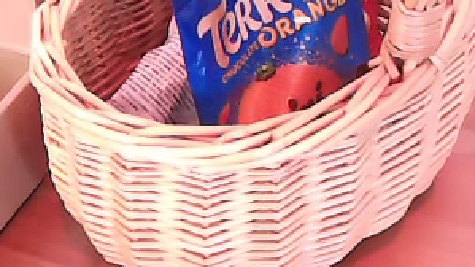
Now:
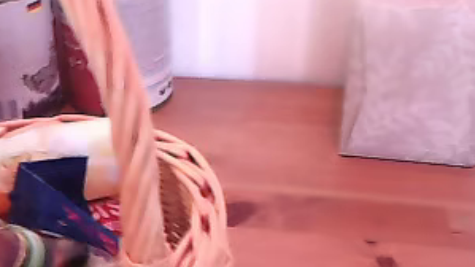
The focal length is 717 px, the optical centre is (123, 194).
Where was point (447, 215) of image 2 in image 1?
out of view
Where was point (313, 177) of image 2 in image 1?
out of view
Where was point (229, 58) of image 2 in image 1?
out of view
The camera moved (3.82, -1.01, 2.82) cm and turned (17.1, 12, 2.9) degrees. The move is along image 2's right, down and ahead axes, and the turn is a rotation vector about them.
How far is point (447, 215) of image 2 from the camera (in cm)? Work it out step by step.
Same point in image 1: out of view, so can't triangulate
Depth by eye ≈ 50.4 cm
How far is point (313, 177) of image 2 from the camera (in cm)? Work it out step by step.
Same point in image 1: out of view, so can't triangulate
Depth by eye ≈ 55.6 cm
